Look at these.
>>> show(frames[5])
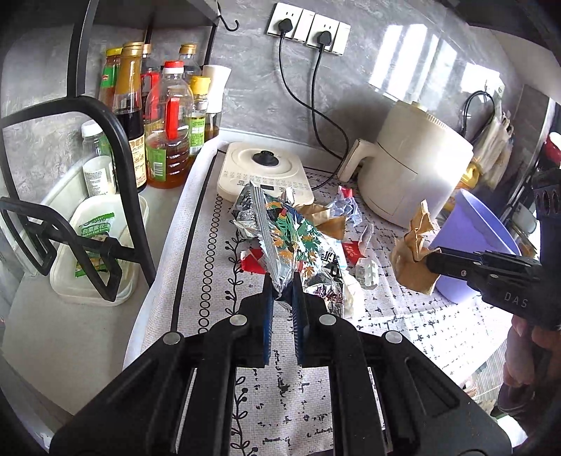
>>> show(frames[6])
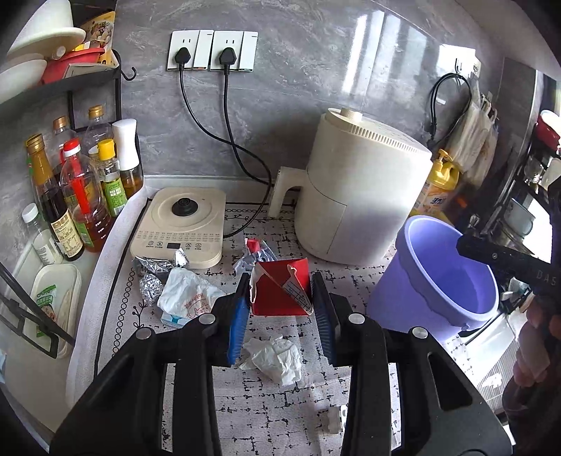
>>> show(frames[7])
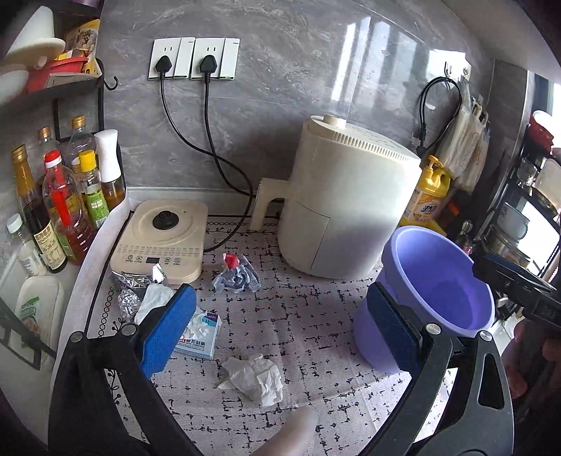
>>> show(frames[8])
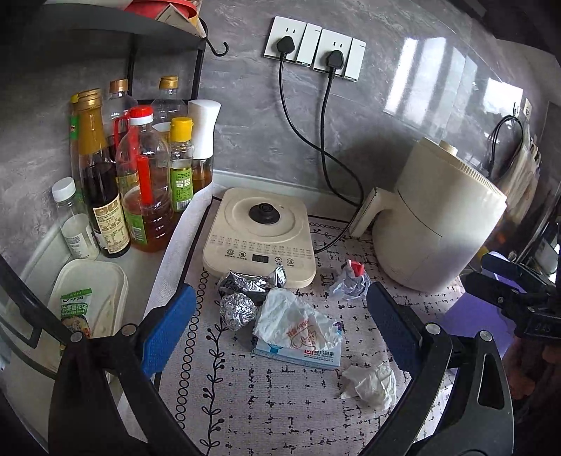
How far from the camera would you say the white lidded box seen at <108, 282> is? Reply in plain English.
Roughly 21.9 centimeters from the viewpoint.
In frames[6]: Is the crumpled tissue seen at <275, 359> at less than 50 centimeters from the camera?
yes
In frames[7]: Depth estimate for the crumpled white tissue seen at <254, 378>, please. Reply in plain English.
The crumpled white tissue seen at <254, 378> sits about 20.8 centimeters away.
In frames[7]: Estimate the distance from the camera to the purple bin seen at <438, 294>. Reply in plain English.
It's 28.6 centimeters away.
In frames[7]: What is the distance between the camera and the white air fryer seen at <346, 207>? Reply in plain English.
29.6 centimeters.
